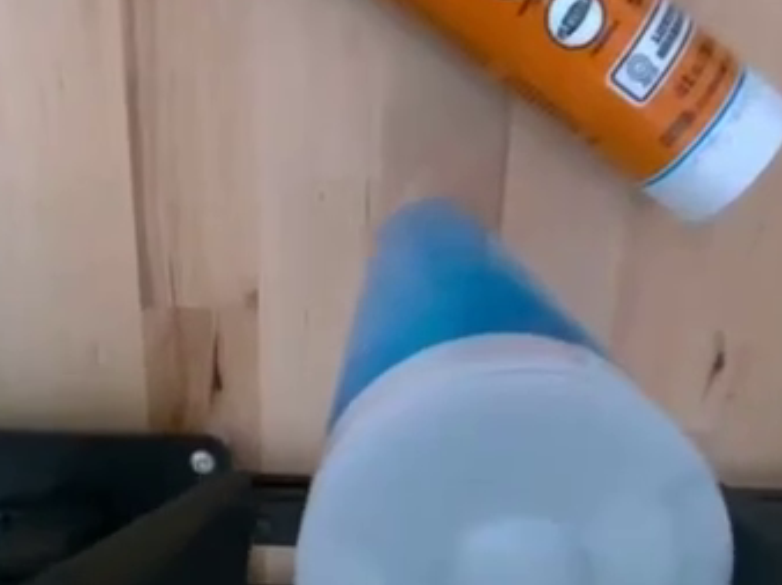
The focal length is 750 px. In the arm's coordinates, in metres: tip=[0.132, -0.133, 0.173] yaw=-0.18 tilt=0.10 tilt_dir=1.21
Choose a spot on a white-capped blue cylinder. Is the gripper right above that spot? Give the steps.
White-capped blue cylinder: pixel (512, 581)
Spot straight below the gripper: (461, 510)
Error right in the image: about 0.002 m
Error up in the image: about 0.004 m
Image right, in the arm's axes = (cos(yaw), sin(yaw)) = (cos(-0.18), sin(-0.18)) = (0.984, -0.179)
Image up, in the arm's axes = (-sin(yaw), cos(yaw)) = (0.179, 0.984)
Move = error right * image right + error up * image up = 0.002 * (0.984, -0.179) + 0.004 * (0.179, 0.984) = (0.003, 0.004) m
Goal = tip + move = (0.132, -0.133) + (0.003, 0.004) = (0.135, -0.129) m
Length of the move = sqrt(0.003^2 + 0.004^2) = 0.005 m
Lined up (within 0.02 m)? 0.005 < 0.02, so yes
